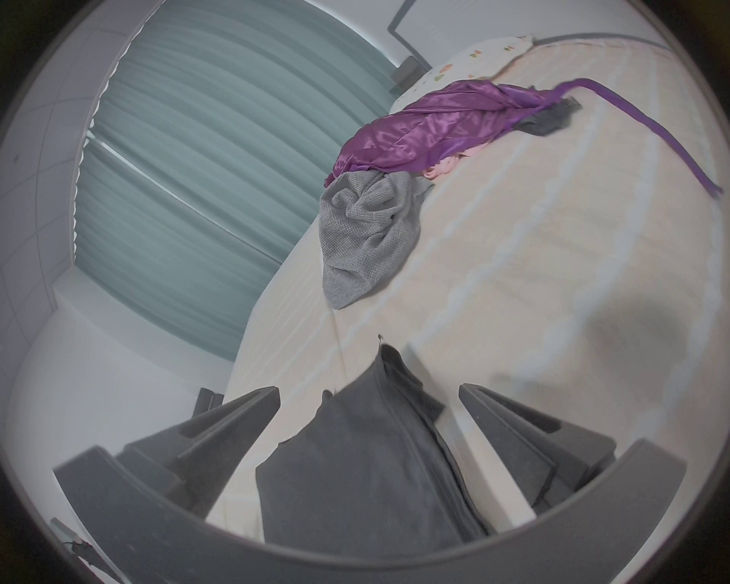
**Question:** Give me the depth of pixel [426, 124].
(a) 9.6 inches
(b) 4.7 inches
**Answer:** a

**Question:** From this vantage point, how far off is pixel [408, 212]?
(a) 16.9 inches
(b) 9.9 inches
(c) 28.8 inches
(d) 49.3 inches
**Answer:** b

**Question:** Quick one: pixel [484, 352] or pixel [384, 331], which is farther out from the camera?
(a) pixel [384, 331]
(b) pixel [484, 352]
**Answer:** a

